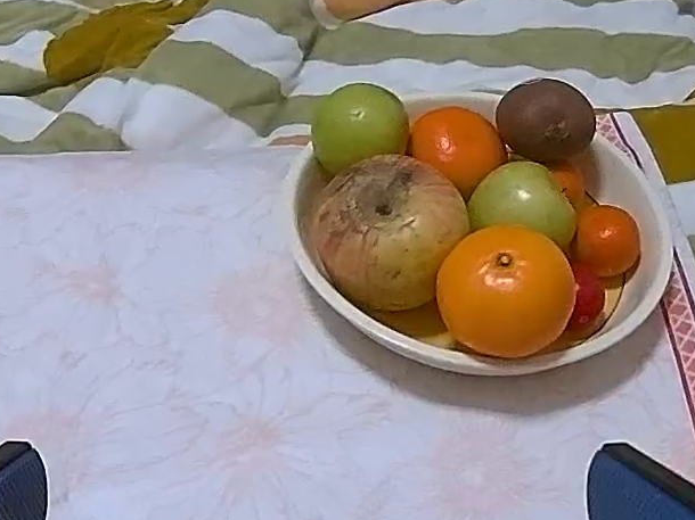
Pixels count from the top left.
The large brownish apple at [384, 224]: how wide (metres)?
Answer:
In reality, the large brownish apple at [384, 224] is 0.066 m wide.
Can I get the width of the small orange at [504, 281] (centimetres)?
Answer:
From the image, the width of the small orange at [504, 281] is estimated at 6.0 cm.
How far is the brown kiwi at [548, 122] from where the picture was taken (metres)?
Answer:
The range from the camera to the brown kiwi at [548, 122] is 0.427 m.
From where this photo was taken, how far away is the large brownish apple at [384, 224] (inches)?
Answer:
Relative to the camera, the large brownish apple at [384, 224] sits at a depth of 14.9 in.
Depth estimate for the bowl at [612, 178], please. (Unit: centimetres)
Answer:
Along the camera's viewing axis, the bowl at [612, 178] is 45.9 cm out.
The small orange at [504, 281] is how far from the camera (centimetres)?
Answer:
In this image, the depth of the small orange at [504, 281] is roughly 34.7 cm.
